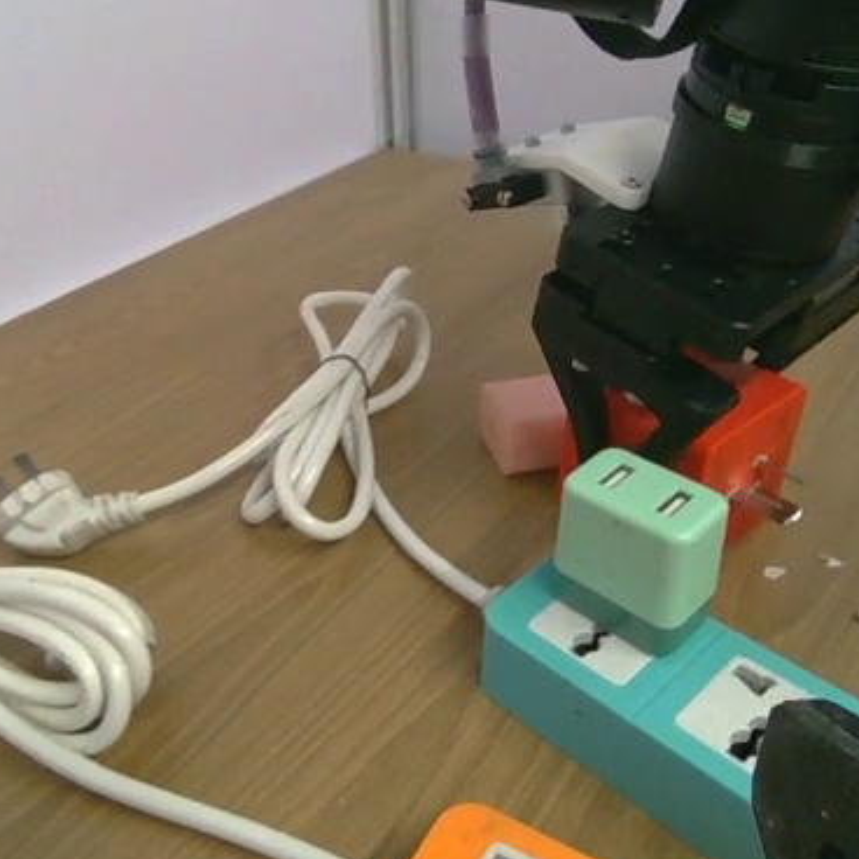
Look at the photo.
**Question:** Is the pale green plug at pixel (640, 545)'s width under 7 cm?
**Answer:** Yes.

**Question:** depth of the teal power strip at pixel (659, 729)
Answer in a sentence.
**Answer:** Along the camera's viewing axis, the teal power strip at pixel (659, 729) is 23.8 cm out.

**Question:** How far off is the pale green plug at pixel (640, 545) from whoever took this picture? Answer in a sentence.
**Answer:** The distance from the camera to the pale green plug at pixel (640, 545) is 24.2 cm.

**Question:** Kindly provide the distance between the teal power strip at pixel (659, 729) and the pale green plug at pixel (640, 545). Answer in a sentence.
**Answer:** The distance separating the teal power strip at pixel (659, 729) and the pale green plug at pixel (640, 545) is roughly 4.8 cm.

